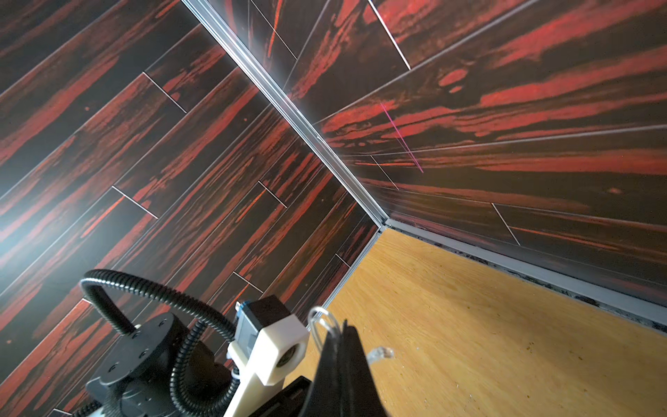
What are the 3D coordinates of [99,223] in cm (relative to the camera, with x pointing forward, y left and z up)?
(54.6, 55.9, -3.7)

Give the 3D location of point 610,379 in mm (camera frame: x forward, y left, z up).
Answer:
(272, -320, -189)

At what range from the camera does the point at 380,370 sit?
47.1 cm

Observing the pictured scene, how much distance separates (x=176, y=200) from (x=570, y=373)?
2.646ft

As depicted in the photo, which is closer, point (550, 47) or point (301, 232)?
point (550, 47)

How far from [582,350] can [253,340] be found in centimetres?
41.4

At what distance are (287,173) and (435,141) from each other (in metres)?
0.474

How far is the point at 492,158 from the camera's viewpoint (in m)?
0.288

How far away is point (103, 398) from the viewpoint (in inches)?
6.58

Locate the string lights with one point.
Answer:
(335, 325)

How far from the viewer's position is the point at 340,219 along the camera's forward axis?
0.805 m

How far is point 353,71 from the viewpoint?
34.4 cm

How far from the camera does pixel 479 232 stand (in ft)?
1.482

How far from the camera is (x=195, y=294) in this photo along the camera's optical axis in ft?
2.119

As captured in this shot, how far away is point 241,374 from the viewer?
0.151 meters

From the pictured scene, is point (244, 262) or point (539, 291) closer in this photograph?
point (539, 291)

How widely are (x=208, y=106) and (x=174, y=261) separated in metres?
0.393

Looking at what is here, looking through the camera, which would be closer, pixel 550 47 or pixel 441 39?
pixel 550 47
